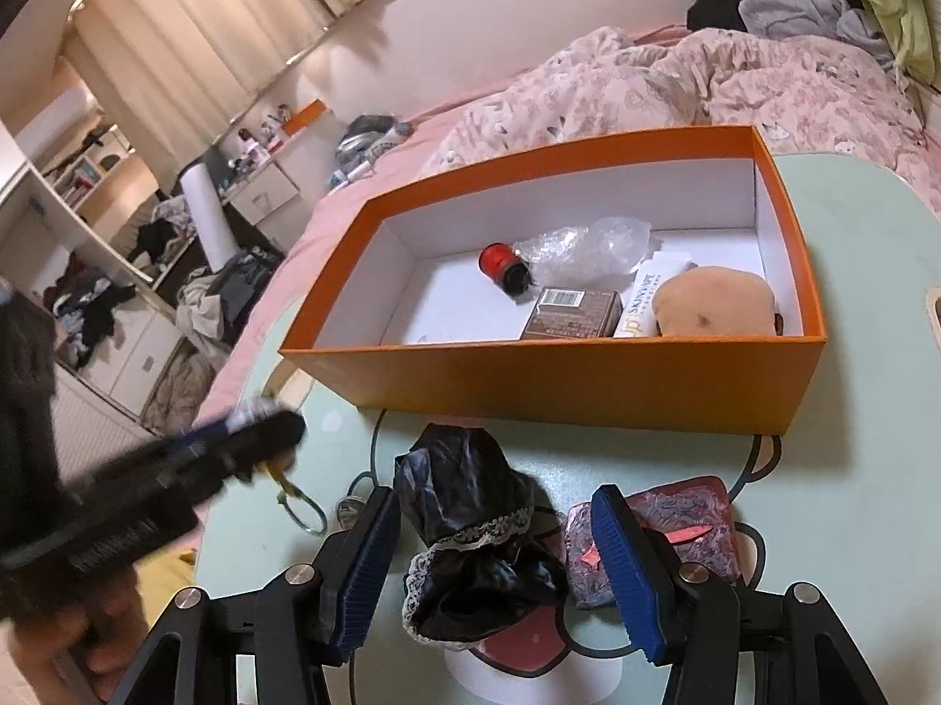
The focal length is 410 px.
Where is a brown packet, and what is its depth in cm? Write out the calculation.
Location: (570, 314)
Endpoints: (531, 314), (621, 314)
Span in the image = 621 - 531 = 90 px
True span ≈ 4.4 cm
Depth = focal length · true span / span in the image = 410 · 4.4 / 90 = 20.0 cm
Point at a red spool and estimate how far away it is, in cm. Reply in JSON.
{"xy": [505, 264], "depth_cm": 22.0}
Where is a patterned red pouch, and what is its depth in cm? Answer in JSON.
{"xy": [695, 509], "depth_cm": 11.5}
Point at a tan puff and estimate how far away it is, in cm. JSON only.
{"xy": [718, 301], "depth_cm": 14.6}
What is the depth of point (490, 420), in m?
0.200
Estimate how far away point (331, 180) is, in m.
1.310
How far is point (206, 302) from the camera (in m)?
1.385
